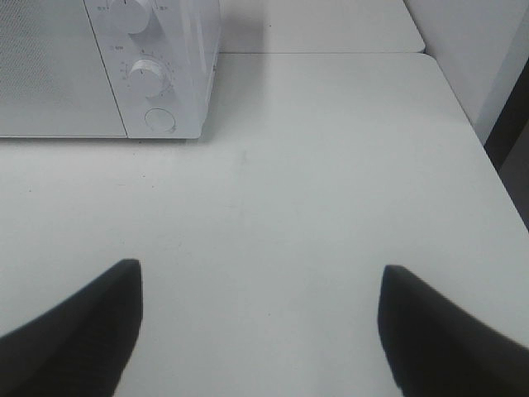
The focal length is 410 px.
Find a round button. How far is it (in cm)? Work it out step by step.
Position in the image: (159, 121)
Edges: (145, 120), (174, 120)
Span in pixels = 174 - 145 = 29 px
Real span ~ 3.4 cm
Distance from the camera = focal length * real span / span in pixels = 410 * 3.4 / 29 = 48.1 cm
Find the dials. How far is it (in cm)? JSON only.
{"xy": [147, 79], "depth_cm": 43.7}
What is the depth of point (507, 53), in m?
0.48
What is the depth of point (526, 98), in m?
0.52
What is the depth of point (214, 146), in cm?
52.9
